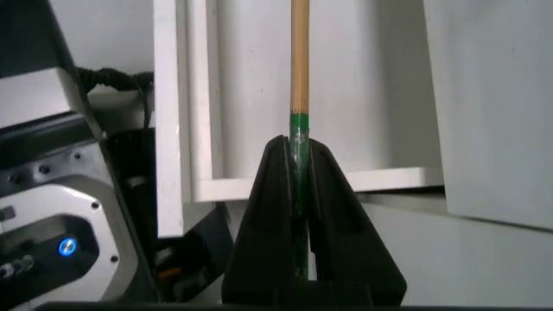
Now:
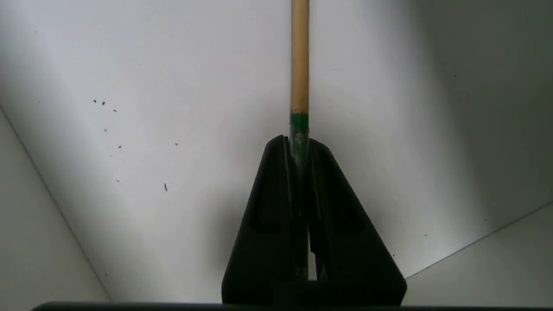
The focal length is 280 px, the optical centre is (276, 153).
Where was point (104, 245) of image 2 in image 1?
[226, 101]
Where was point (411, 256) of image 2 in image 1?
[350, 158]
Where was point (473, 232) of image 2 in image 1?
[381, 160]
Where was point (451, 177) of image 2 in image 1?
[379, 132]
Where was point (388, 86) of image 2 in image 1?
[362, 83]
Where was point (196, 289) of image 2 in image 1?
[253, 134]
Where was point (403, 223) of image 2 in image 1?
[351, 143]
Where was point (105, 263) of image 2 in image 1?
[223, 108]
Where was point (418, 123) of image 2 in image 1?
[371, 103]
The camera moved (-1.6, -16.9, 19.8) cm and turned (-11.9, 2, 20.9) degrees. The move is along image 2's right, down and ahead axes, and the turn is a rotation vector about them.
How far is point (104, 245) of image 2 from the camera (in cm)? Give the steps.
Same point in image 1: (226, 101)
Lens distortion: small
Corrected for the turn = (226, 101) rotated by (11.9, -2, -20.9) degrees = (186, 63)
Shift in y = 63 - 245 = -182 px
Pixels from centre = 63 - 153 = -90 px
Depth = (focal length * move down - pixels from centre * move ahead) / shift = (280 * (-16.9) - (-90) * 19.8) / (-182) = (-4732 - (-1782)) / (-182) = -2950 / (-182) = 16.2 cm
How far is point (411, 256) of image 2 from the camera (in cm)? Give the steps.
Same point in image 1: (350, 158)
Lens distortion: small
Corrected for the turn = (350, 158) rotated by (11.9, -2, -20.9) degrees = (328, 75)
Shift in y = 75 - 256 = -181 px
Pixels from centre = 75 - 153 = -78 px
Depth = (focal length * move down - pixels from centre * move ahead) / shift = (280 * (-16.9) - (-78) * 19.8) / (-181) = (-4732 - (-1544.4)) / (-181) = -3187.6 / (-181) = 17.6 cm
